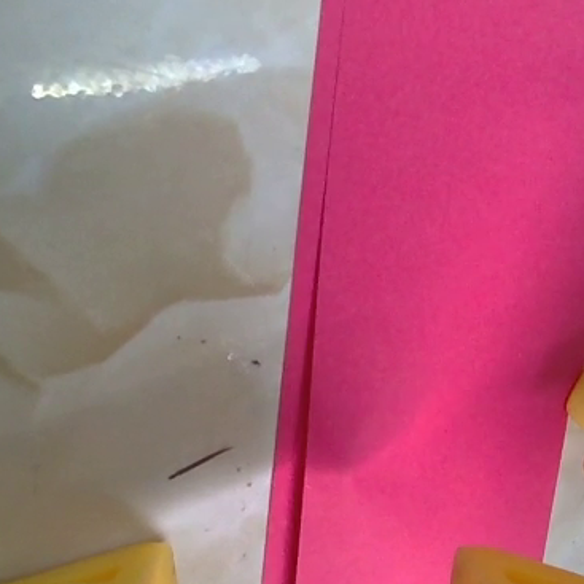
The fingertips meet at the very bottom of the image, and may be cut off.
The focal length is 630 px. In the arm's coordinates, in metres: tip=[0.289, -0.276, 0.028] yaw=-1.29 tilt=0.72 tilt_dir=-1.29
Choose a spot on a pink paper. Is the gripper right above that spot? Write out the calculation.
Pink paper: pixel (498, 89)
Spot straight below the gripper: (260, 527)
Offset right in the picture ≈ 0.050 m
Offset up in the picture ≈ 0.066 m
Picture right, in the arm's axes = (cos(yaw), sin(yaw)) = (cos(-1.29), sin(-1.29)) = (0.277, -0.961)
Picture up, in the arm's axes = (-sin(yaw), cos(yaw)) = (0.961, 0.277)
Move = offset right * picture right + offset up * picture up = 0.050 * (0.277, -0.961) + 0.066 * (0.961, 0.277) = (0.077, -0.030) m
Target = tip + move = (0.289, -0.276) + (0.077, -0.030) = (0.366, -0.306) m
Length of the move = sqrt(0.077^2 + (-0.030)^2) = 0.083 m
Lined up (within 0.02 m)? 0.083 >= 0.02, so no
